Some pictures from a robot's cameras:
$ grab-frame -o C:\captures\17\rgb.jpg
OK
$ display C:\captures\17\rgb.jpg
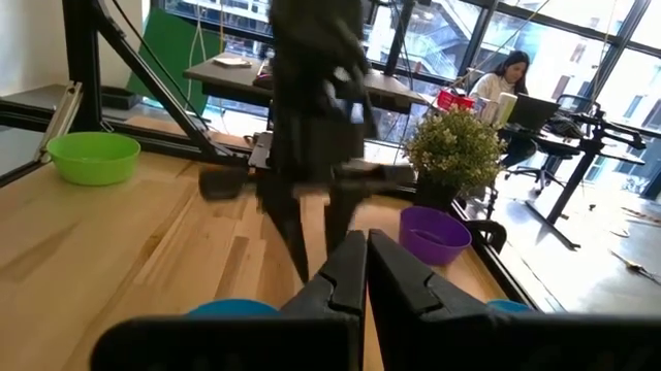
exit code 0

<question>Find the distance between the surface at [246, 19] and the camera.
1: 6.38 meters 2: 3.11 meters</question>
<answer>2</answer>
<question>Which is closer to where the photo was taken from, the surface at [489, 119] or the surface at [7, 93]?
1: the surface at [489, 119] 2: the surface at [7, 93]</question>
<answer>1</answer>
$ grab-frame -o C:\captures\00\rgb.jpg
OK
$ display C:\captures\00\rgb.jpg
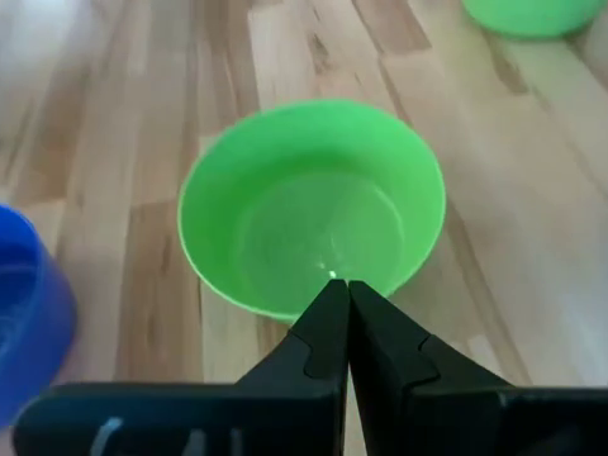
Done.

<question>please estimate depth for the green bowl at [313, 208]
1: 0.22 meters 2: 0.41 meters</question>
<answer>1</answer>
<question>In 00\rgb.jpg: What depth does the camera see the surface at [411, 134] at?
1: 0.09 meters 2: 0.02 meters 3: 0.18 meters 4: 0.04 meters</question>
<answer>3</answer>
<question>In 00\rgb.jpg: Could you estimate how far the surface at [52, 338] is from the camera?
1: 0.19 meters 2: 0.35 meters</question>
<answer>1</answer>
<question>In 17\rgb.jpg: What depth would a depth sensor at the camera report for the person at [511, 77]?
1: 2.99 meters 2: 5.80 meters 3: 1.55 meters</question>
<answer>1</answer>
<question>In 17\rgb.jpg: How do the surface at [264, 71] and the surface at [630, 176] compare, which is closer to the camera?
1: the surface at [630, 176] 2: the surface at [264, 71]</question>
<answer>2</answer>
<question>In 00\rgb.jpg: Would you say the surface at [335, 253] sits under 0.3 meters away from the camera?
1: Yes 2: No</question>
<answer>1</answer>
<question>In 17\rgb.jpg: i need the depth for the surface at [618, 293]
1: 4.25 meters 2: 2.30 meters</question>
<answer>2</answer>
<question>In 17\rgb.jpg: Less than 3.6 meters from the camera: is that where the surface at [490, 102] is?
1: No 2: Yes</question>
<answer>2</answer>
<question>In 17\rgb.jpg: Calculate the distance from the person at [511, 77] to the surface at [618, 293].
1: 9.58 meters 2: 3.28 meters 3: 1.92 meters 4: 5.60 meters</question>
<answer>3</answer>
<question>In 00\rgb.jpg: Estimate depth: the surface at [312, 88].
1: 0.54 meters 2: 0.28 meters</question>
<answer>2</answer>
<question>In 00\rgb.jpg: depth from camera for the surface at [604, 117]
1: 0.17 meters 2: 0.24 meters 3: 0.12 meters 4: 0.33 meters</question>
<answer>2</answer>
